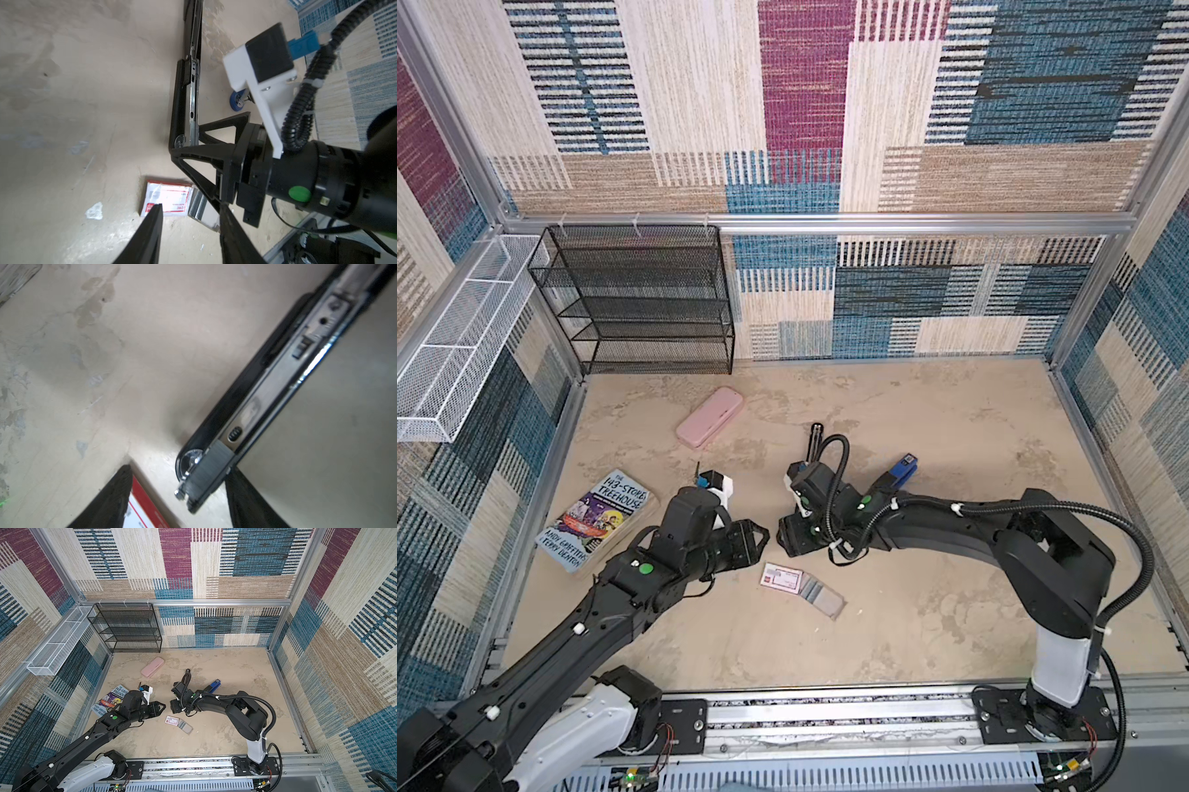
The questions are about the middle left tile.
Input: Lateral offset direction of the grey ribbed block at (214, 467) relative to the TCP: left or right?
Output: Hmm, right.
Input: Please tell me how far I should go up or down in the gripper's frame to center on the grey ribbed block at (214, 467).
Output: 10 mm up in the wrist view.
